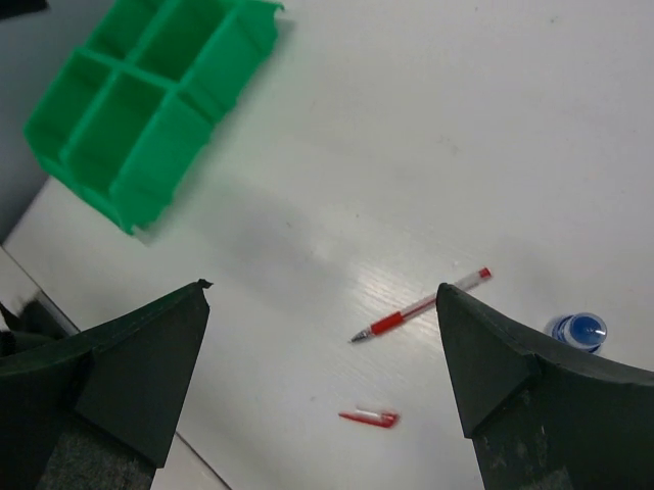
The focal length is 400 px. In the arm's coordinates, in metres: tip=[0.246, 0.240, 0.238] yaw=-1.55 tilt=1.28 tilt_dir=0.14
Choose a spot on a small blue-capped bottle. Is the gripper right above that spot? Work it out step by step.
Small blue-capped bottle: pixel (582, 331)
Spot straight below the gripper: (426, 356)
Gap right in the image ≈ 0.099 m
Gap up in the image ≈ -0.004 m
Image right, in the arm's axes = (cos(yaw), sin(yaw)) = (cos(-1.55), sin(-1.55)) = (0.021, -1.000)
Image up, in the arm's axes = (-sin(yaw), cos(yaw)) = (1.000, 0.021)
Move = gap right × image right + gap up × image up = 0.099 × (0.021, -1.000) + (-0.004) × (1.000, 0.021) = (-0.002, -0.099) m
New position = tip + move = (0.246, 0.240) + (-0.002, -0.099) = (0.244, 0.141) m
Distance to move = √((-0.002)² + (-0.099)²) = 0.099 m
Lined up (within 0.02 m)? 0.099 ≥ 0.02, so no
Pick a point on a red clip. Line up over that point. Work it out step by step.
Red clip: pixel (384, 419)
Spot straight below the gripper: (426, 356)
Gap right in the image ≈ -0.039 m
Gap up in the image ≈ -0.049 m
Image right, in the arm's axes = (cos(yaw), sin(yaw)) = (cos(-1.55), sin(-1.55)) = (0.021, -1.000)
Image up, in the arm's axes = (-sin(yaw), cos(yaw)) = (1.000, 0.021)
Move = gap right × image right + gap up × image up = -0.039 × (0.021, -1.000) + (-0.049) × (1.000, 0.021) = (-0.050, 0.038) m
New position = tip + move = (0.246, 0.240) + (-0.050, 0.038) = (0.196, 0.278) m
Distance to move = √((-0.050)² + 0.038²) = 0.063 m
Lined up before the move (within 0.02 m)? 0.063 ≥ 0.02, so no
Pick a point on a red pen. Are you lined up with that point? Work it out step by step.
Red pen: pixel (471, 281)
Spot straight below the gripper: (426, 356)
Gap right in the image ≈ 0.043 m
Gap up in the image ≈ 0.061 m
Image right, in the arm's axes = (cos(yaw), sin(yaw)) = (cos(-1.55), sin(-1.55)) = (0.021, -1.000)
Image up, in the arm's axes = (-sin(yaw), cos(yaw)) = (1.000, 0.021)
Move = gap right × image right + gap up × image up = 0.043 × (0.021, -1.000) + 0.061 × (1.000, 0.021) = (0.062, -0.042) m
New position = tip + move = (0.246, 0.240) + (0.062, -0.042) = (0.308, 0.198) m
Distance to move = √(0.062² + (-0.042)²) = 0.075 m
Lined up (within 0.02 m)? 0.075 ≥ 0.02, so no
